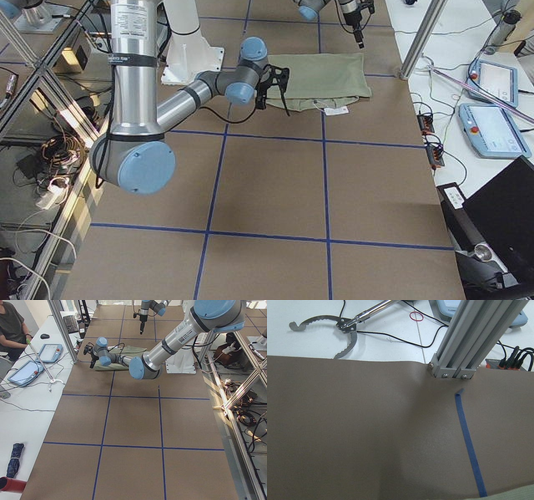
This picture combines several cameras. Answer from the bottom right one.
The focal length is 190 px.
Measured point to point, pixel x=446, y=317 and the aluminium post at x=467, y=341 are 38.5 centimetres apart.
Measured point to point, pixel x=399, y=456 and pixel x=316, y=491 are 9.5 centimetres apart.
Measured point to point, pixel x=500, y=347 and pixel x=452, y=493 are 48.1 centimetres apart.
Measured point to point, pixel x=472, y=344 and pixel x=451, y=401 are 8.6 centimetres apart.
